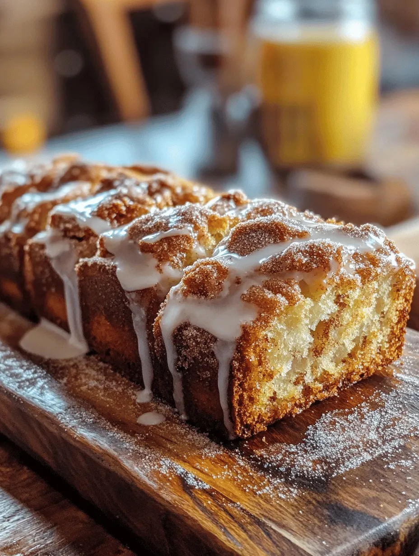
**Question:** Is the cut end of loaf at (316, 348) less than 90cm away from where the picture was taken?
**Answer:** yep

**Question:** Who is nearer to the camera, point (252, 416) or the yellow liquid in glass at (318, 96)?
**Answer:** point (252, 416)

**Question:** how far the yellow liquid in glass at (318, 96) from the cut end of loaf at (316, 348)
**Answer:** 49cm

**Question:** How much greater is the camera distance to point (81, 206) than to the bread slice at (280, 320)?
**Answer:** 10cm

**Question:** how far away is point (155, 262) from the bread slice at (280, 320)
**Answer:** 7cm

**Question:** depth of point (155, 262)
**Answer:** 50cm

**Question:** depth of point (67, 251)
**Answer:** 55cm

